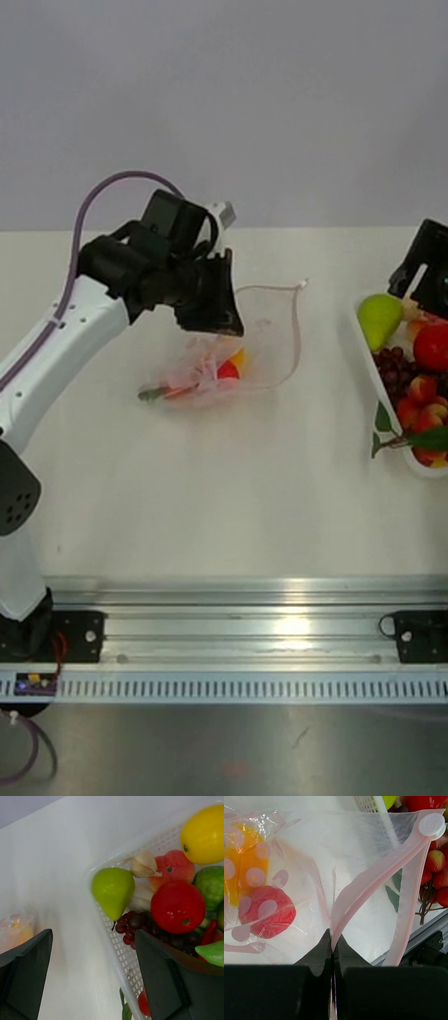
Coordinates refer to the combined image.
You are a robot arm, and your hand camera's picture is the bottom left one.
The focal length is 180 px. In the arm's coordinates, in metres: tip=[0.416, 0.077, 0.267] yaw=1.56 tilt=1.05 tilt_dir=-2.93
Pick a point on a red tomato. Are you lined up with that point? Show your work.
Red tomato: pixel (177, 906)
Going straight down, the gripper lands at: (131, 934)
Gap right in the picture ≈ 0.073 m
Gap up in the picture ≈ 0.039 m
Picture right, in the arm's axes = (cos(yaw), sin(yaw)) = (cos(1.56), sin(1.56)) = (0.011, 1.000)
Picture up, in the arm's axes = (-sin(yaw), cos(yaw)) = (-1.000, 0.011)
Move = gap right * picture right + gap up * picture up = 0.073 * (0.011, 1.000) + 0.039 * (-1.000, 0.011) = (-0.038, 0.073) m
New position = tip + move = (0.416, 0.077) + (-0.038, 0.073) = (0.378, 0.150) m
Distance to move = sqrt((-0.038)^2 + 0.073^2) = 0.082 m
Lined up (within 0.02 m)? 0.082 >= 0.02, so no
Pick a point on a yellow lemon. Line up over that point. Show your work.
Yellow lemon: pixel (211, 834)
Going straight down, the gripper lands at: (131, 934)
Gap right in the picture ≈ 0.118 m
Gap up in the picture ≈ 0.129 m
Picture right, in the arm's axes = (cos(yaw), sin(yaw)) = (cos(1.56), sin(1.56)) = (0.011, 1.000)
Picture up, in the arm's axes = (-sin(yaw), cos(yaw)) = (-1.000, 0.011)
Move = gap right * picture right + gap up * picture up = 0.118 * (0.011, 1.000) + 0.129 * (-1.000, 0.011) = (-0.128, 0.119) m
New position = tip + move = (0.416, 0.077) + (-0.128, 0.119) = (0.288, 0.196) m
Distance to move = sqrt((-0.128)^2 + 0.119^2) = 0.175 m
Lined up before the move (within 0.02 m)? 0.175 >= 0.02, so no
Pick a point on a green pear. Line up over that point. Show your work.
Green pear: pixel (113, 890)
Going straight down, the gripper lands at: (131, 934)
Gap right in the picture ≈ -0.018 m
Gap up in the picture ≈ 0.069 m
Picture right, in the arm's axes = (cos(yaw), sin(yaw)) = (cos(1.56), sin(1.56)) = (0.011, 1.000)
Picture up, in the arm's axes = (-sin(yaw), cos(yaw)) = (-1.000, 0.011)
Move = gap right * picture right + gap up * picture up = -0.018 * (0.011, 1.000) + 0.069 * (-1.000, 0.011) = (-0.069, -0.017) m
New position = tip + move = (0.416, 0.077) + (-0.069, -0.017) = (0.347, 0.060) m
Distance to move = sqrt((-0.069)^2 + (-0.017)^2) = 0.071 m
Lined up before the move (within 0.02 m)? 0.071 >= 0.02, so no
